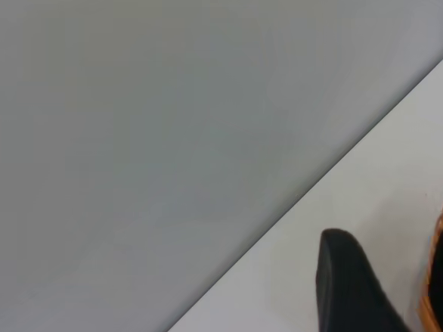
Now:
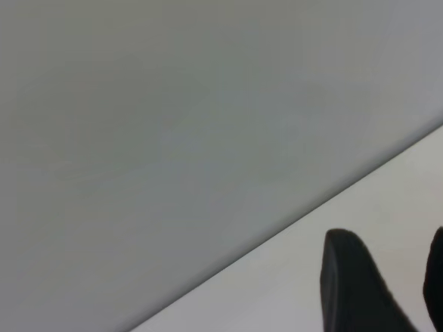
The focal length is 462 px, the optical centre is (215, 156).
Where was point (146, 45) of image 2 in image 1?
[21, 141]
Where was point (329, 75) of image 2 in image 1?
[218, 137]
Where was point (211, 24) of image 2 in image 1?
[87, 110]
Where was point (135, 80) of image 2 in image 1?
[16, 176]
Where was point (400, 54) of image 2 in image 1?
[279, 109]
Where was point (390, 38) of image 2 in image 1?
[266, 96]
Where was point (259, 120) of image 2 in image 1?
[158, 190]
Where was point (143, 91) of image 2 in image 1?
[26, 185]
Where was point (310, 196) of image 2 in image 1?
[226, 252]
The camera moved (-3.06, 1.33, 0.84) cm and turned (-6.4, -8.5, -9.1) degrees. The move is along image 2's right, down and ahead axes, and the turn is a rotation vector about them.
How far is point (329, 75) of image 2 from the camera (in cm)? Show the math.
Same point in image 1: (218, 137)
Lens distortion: small
With the camera's turn undone = (218, 137) rotated by (6.4, 8.5, 9.1) degrees = (295, 91)
Parallax in x = 295 - 329 = -34 px
Pixels from centre = 295 - 215 = 80 px
Depth = (focal length * move right - pixels from centre * move ahead) / parallax = (462 * (-3.06) - 80 * 0.84) / (-34) = (-1413.72 - 67.2) / (-34) = -1480.92 / (-34) = 43.6 cm
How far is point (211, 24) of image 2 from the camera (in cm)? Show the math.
Same point in image 1: (87, 110)
Lens distortion: small
With the camera's turn undone = (87, 110) rotated by (6.4, 8.5, 9.1) degrees = (169, 45)
Parallax in x = 169 - 211 = -42 px
Pixels from centre = 169 - 215 = -46 px
Depth = (focal length * move right - pixels from centre * move ahead) / parallax = (462 * (-3.06) - (-46) * 0.84) / (-42) = (-1413.72 - (-38.64)) / (-42) = -1375.08 / (-42) = 32.7 cm
